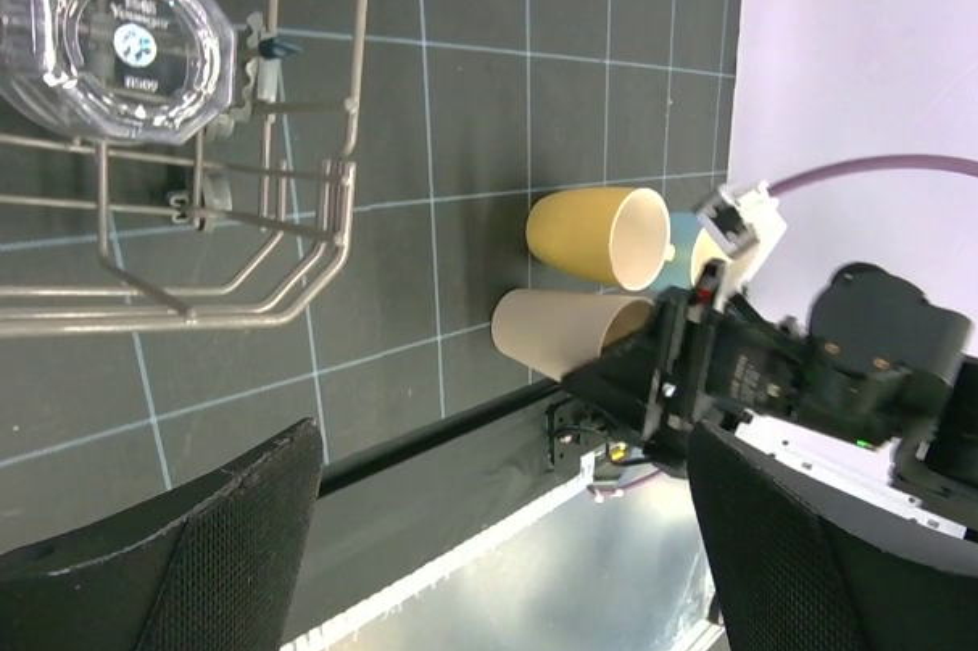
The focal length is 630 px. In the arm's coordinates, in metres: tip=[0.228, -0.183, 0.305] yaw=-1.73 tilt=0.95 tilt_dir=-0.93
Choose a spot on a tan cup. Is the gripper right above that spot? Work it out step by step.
Tan cup: at (603, 234)
Where the gripper would land: (256, 332)
Offset right in the image: about 0.293 m
Offset up in the image: about 0.020 m
Image right, in the arm's axes = (cos(yaw), sin(yaw)) = (cos(-1.73), sin(-1.73)) = (-0.159, -0.987)
Image up, in the arm's axes = (-sin(yaw), cos(yaw)) = (0.987, -0.159)
Move = offset right * image right + offset up * image up = 0.293 * (-0.159, -0.987) + 0.020 * (0.987, -0.159) = (-0.027, -0.292) m
New position = tip + move = (0.228, -0.183) + (-0.027, -0.292) = (0.201, -0.475) m
Distance to move = sqrt((-0.027)^2 + (-0.292)^2) = 0.293 m
Lined up (within 0.02 m)? 0.293 >= 0.02, so no
